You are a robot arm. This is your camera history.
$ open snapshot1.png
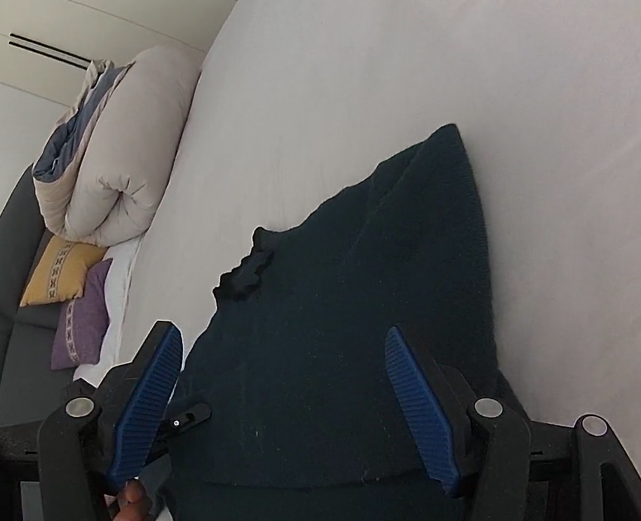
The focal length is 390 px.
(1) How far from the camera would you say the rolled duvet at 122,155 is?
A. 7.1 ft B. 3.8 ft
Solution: B
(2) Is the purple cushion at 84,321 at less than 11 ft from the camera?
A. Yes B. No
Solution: A
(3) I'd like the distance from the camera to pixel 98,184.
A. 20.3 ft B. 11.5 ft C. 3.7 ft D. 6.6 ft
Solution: C
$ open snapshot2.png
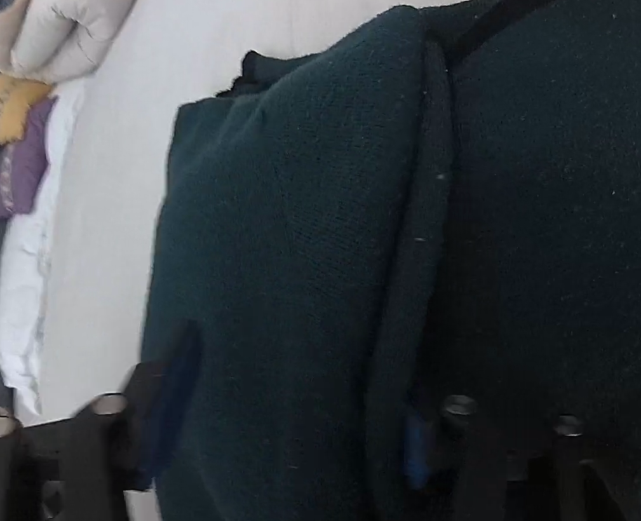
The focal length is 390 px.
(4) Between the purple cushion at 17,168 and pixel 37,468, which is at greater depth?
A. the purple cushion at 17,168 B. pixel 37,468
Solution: A
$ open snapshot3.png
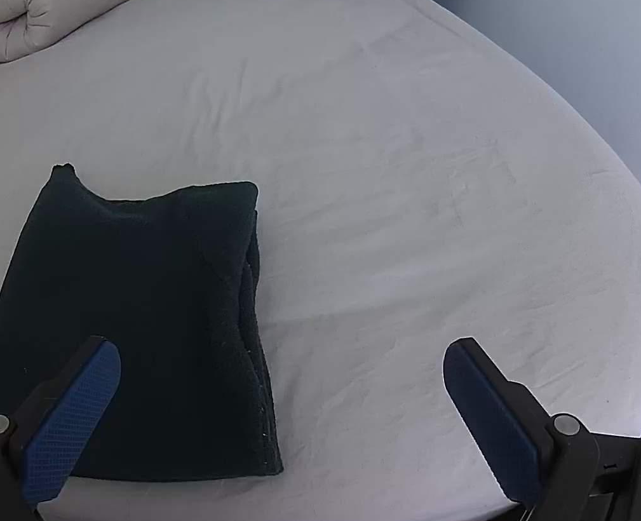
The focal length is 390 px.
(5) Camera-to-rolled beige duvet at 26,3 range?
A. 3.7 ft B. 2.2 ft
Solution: B
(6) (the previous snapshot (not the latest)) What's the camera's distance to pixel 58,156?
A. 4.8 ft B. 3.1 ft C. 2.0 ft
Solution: B
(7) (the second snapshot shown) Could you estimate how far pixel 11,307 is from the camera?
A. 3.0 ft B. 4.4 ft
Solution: A
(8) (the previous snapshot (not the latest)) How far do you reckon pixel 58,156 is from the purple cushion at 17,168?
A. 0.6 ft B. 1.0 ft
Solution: A
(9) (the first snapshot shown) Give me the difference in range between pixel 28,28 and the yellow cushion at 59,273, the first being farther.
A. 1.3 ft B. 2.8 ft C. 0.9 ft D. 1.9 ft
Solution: C
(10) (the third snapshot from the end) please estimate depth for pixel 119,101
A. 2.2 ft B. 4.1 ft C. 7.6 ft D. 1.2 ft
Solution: B
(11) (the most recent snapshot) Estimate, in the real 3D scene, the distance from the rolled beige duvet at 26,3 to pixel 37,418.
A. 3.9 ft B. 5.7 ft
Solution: A
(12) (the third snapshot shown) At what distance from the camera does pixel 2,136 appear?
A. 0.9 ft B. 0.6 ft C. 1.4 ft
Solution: C
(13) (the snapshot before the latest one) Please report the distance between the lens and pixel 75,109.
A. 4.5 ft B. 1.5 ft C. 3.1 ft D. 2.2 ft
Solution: C
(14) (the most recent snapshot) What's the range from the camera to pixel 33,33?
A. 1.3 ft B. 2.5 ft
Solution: B
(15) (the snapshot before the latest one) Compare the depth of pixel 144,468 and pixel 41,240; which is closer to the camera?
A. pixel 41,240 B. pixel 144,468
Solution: B
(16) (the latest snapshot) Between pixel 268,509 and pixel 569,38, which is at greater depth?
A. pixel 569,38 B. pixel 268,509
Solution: A
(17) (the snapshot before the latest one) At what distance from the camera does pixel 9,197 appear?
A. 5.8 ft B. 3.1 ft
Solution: B
